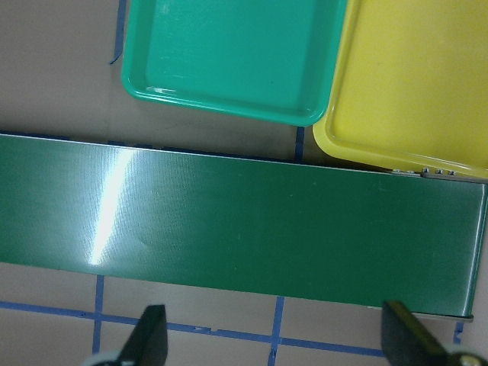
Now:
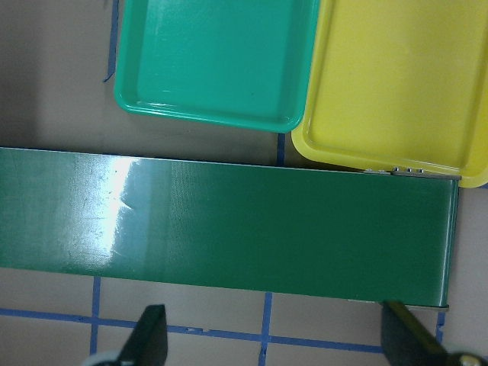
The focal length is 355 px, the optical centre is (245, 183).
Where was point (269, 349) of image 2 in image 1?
[279, 351]
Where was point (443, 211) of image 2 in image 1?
[474, 218]
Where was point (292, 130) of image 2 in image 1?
[314, 124]
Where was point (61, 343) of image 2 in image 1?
[62, 338]
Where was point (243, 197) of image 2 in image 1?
[260, 196]
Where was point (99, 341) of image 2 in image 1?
[103, 337]
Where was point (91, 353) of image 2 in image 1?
[93, 349]
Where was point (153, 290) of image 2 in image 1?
[160, 287]
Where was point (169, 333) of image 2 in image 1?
[174, 332]
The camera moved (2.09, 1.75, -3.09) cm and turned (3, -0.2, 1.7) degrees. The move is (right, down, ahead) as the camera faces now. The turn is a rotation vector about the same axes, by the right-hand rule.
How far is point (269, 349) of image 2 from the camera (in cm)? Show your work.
Same point in image 1: (279, 351)
Lens distortion: small
Without the rotation = (279, 351) rotated by (-3, 0.2, -1.7) degrees = (287, 373)
Parallax in y = 373 - 349 = 24 px
Pixels from centre = 373 - 183 = 190 px
Depth = (focal length × move down - pixels from centre × move ahead) / parallax = (355 × 1.75 - 190 × (-3.09)) / 24 = (621.25 - (-587.1)) / 24 = 1208.35 / 24 = 50.3 cm
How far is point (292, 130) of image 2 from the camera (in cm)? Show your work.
Same point in image 1: (314, 124)
Lens distortion: small
Without the rotation = (314, 124) rotated by (-3, 0.2, -1.7) degrees = (313, 141)
Parallax in x = 313 - 292 = 21 px
Pixels from centre = 313 - 245 = 68 px
Depth = (focal length × move right - pixels from centre × move ahead) / parallax = (355 × 2.09 - 68 × (-3.09)) / 21 = (741.95 - (-210.12)) / 21 = 952.07 / 21 = 45.3 cm
